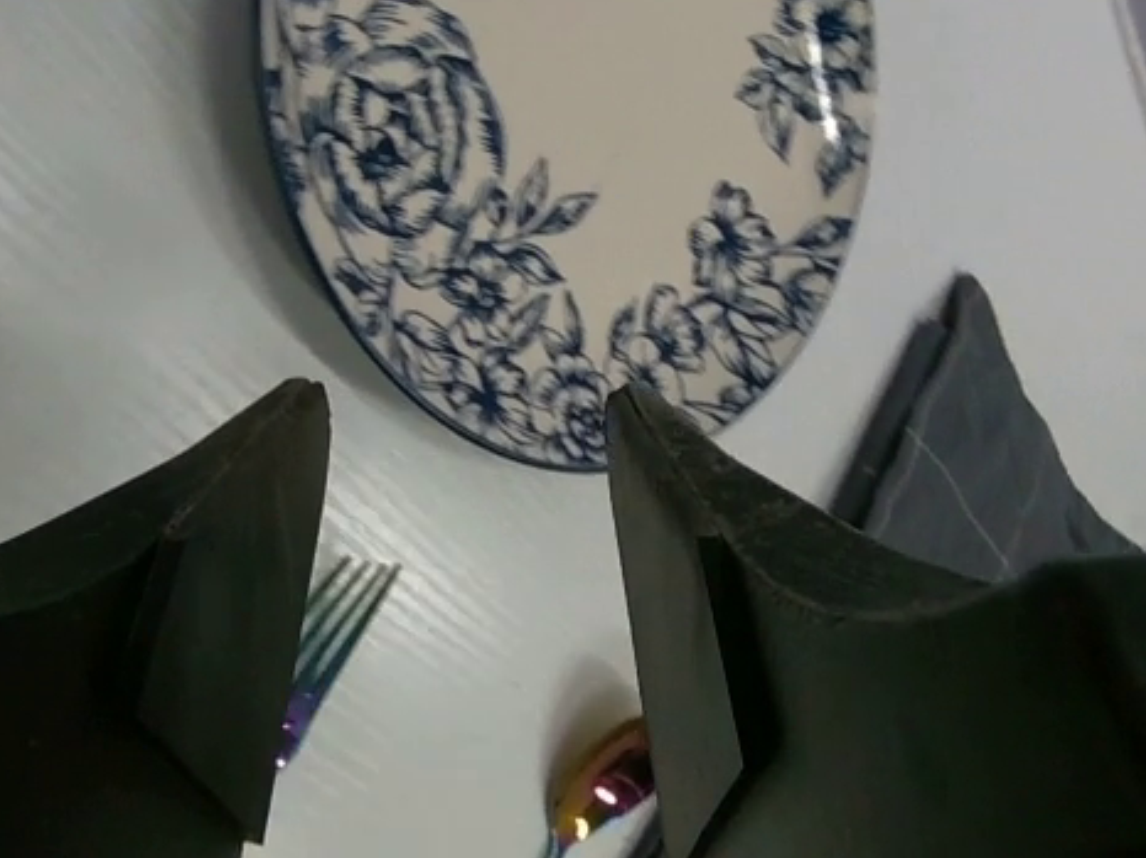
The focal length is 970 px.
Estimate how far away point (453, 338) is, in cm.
23.9
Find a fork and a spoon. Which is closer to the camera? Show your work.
Fork: pixel (345, 598), depth ≈ 23.6 cm
Spoon: pixel (608, 780), depth ≈ 28.6 cm
Compare the depths: 23.6 < 28.6
Closer: fork
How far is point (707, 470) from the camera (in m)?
0.104
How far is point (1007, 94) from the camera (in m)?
0.426
